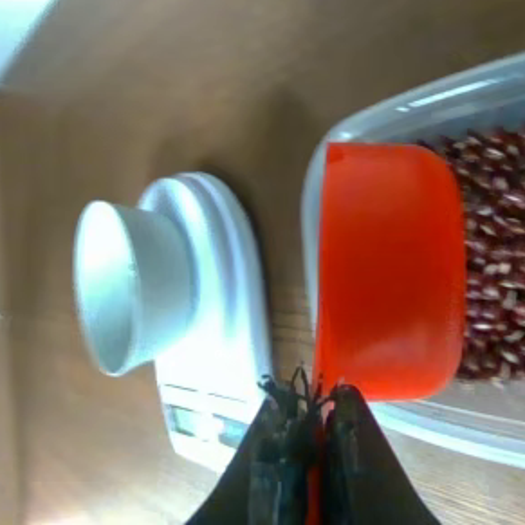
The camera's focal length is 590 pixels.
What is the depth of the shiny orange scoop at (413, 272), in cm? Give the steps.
Real size ≈ 3.1 cm
Opposite edges: (320, 269), (464, 275)
Apparent size = sqrt((464 - 320)^2 + (275 - 269)^2) = 144 px
Distance from the camera = focal length * real size / apparent size = 590 * 3.1 / 144 = 12.7 cm
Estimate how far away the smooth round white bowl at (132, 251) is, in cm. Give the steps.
Real size ≈ 10.1 cm
Opposite edges: (129, 208), (138, 365)
Apparent size = sqrt((138 - 129)^2 + (365 - 208)^2) = 157 px
Distance from the camera = focal length * real size / apparent size = 590 * 10.1 / 157 = 38.0 cm
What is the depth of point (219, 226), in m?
0.39
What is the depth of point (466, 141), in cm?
21.6
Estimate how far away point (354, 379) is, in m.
0.12
